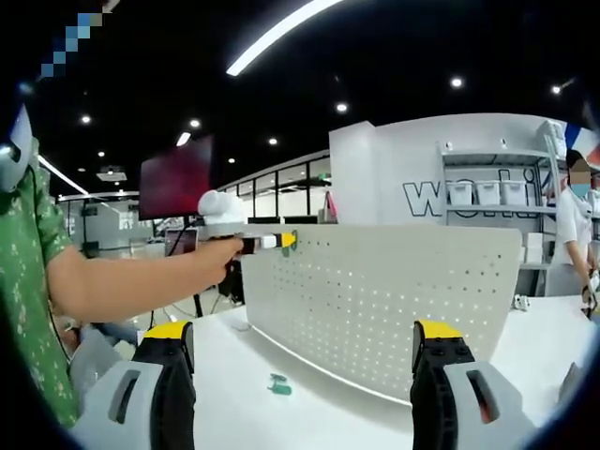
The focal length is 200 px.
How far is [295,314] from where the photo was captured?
471 millimetres

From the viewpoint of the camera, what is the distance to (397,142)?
2.403m

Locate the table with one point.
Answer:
(234, 412)

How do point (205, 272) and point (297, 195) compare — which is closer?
point (205, 272)

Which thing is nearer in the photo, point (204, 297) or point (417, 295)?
point (417, 295)

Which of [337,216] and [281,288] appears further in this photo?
[337,216]

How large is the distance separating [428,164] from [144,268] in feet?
9.365

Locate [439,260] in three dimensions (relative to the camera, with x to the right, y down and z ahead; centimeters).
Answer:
(20.0, 4.1, 24.0)

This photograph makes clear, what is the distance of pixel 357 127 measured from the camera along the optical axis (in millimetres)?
2563

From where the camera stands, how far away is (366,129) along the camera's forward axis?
8.127 ft

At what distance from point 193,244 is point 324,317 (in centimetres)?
75.6

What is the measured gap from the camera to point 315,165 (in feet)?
13.434

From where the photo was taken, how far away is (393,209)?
2.556m

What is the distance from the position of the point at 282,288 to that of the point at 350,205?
2432 millimetres

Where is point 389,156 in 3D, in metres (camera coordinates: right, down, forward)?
(1.240, -1.094, 2.508)

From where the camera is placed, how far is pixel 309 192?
4.230m

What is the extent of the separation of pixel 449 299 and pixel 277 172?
16.458 ft

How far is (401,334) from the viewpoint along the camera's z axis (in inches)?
11.06
